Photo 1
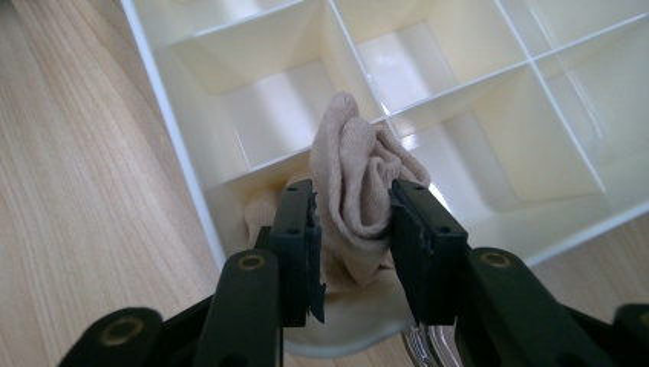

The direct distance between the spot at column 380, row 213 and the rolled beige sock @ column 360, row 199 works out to 6 mm.
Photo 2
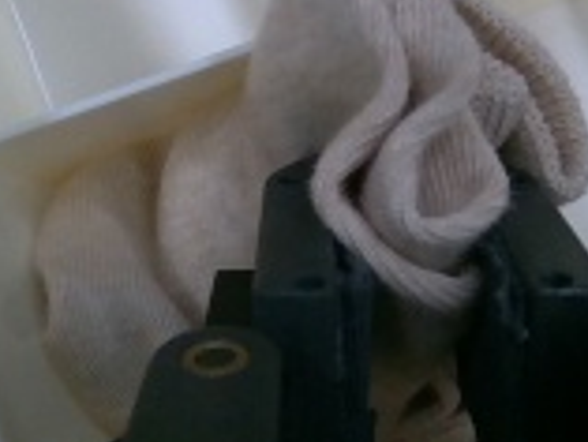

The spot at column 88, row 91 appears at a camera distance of 145 mm.
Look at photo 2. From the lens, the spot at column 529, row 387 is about 73 mm away.
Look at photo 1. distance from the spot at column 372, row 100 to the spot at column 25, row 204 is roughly 172 mm
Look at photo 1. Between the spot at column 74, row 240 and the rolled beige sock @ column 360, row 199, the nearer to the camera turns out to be the rolled beige sock @ column 360, row 199.
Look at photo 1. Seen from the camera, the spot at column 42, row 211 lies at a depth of 160 mm.
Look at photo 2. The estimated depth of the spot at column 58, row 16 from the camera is 145 mm.
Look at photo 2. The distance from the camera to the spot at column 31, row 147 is 105 mm.
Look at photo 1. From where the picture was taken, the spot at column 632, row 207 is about 91 mm away.
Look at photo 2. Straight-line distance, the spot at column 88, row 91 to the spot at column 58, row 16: 15 mm.
